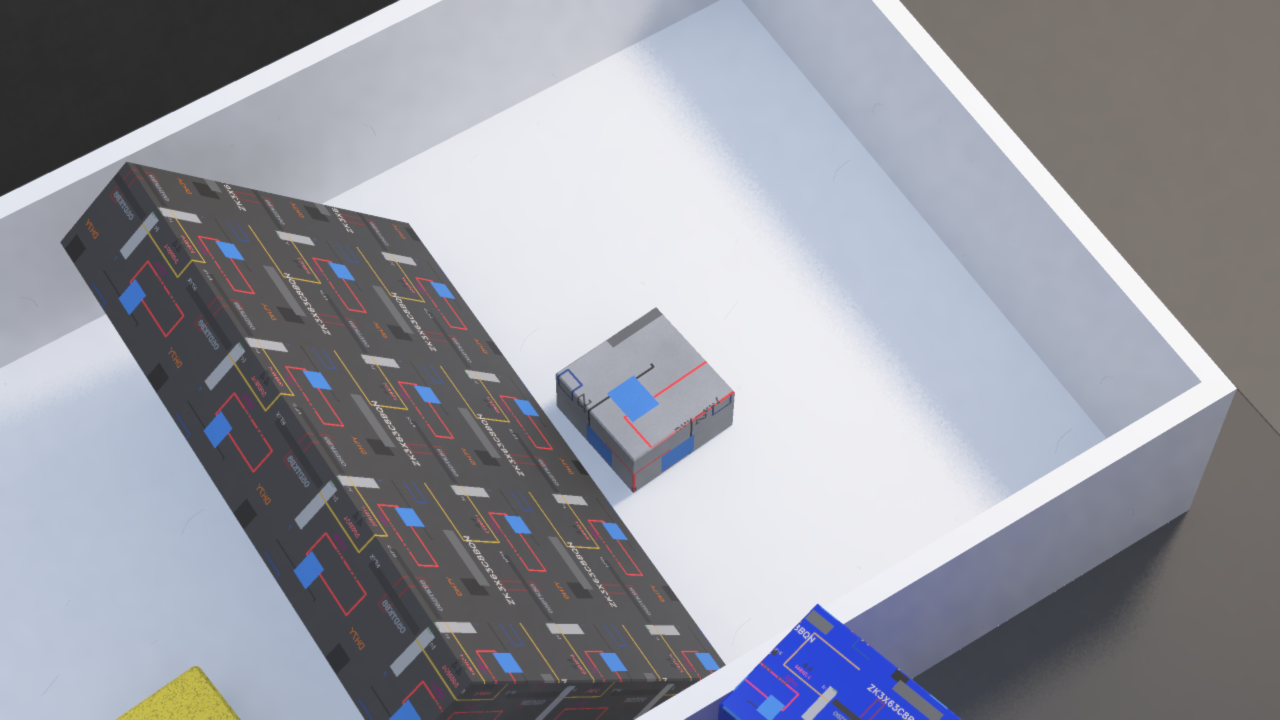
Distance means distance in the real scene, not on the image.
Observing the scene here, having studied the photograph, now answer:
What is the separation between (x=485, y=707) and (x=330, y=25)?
92.3 centimetres

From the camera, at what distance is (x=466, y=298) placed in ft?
4.607

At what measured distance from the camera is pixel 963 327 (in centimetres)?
139.8

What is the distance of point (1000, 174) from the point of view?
4.350 ft

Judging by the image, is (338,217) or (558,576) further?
(338,217)

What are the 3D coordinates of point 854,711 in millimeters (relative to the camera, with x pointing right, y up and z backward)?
(84, -137, -1060)

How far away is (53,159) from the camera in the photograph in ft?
6.126

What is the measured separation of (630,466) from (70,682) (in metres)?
0.287

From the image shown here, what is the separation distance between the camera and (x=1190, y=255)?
2.461m

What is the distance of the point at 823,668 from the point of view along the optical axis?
1.069 meters

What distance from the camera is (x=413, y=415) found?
4.027 feet

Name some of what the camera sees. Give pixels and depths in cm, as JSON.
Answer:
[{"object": "box", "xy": [384, 457], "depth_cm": 117.7}]

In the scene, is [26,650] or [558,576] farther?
[26,650]

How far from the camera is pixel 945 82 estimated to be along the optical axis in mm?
1332

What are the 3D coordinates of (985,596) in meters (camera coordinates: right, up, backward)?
(0.161, -0.111, -1.268)

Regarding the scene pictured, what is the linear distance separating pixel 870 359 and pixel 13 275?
0.430 m

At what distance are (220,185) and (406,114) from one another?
0.572 feet
